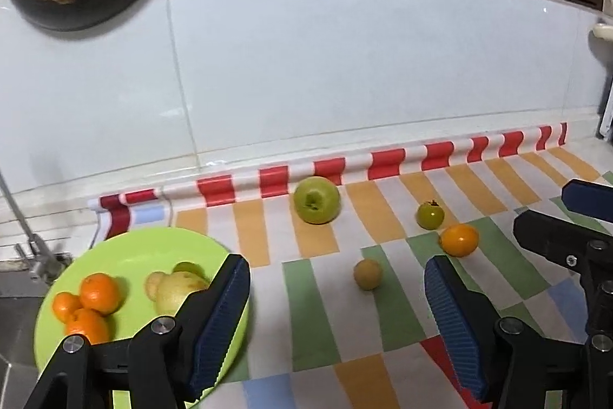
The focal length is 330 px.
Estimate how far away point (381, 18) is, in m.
0.337
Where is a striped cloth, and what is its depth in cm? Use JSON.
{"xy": [368, 393], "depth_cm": 19.7}
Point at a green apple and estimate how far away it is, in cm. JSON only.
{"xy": [317, 199], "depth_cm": 33.4}
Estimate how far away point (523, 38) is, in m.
0.392
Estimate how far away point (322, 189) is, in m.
0.335
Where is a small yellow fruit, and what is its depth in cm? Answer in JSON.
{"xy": [368, 273], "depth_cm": 27.1}
